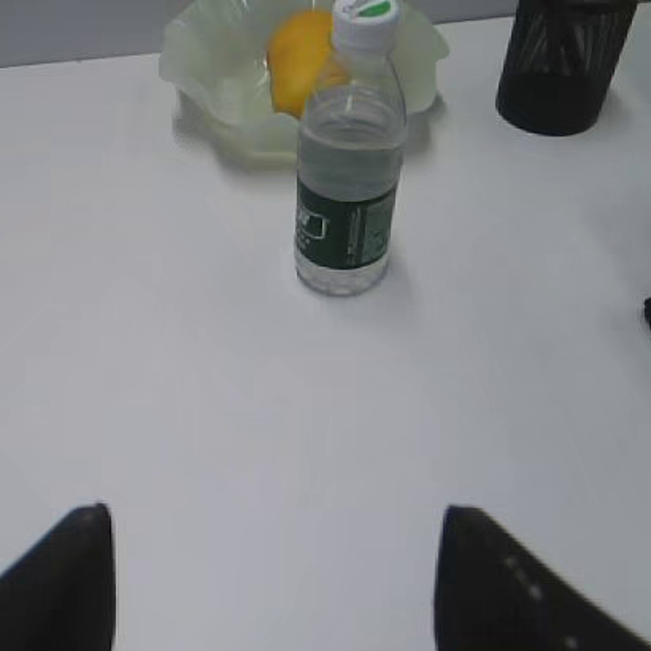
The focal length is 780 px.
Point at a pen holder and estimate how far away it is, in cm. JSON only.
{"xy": [566, 43], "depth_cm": 54.2}
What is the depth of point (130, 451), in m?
0.409
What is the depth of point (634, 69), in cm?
64.4
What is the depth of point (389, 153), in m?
0.409
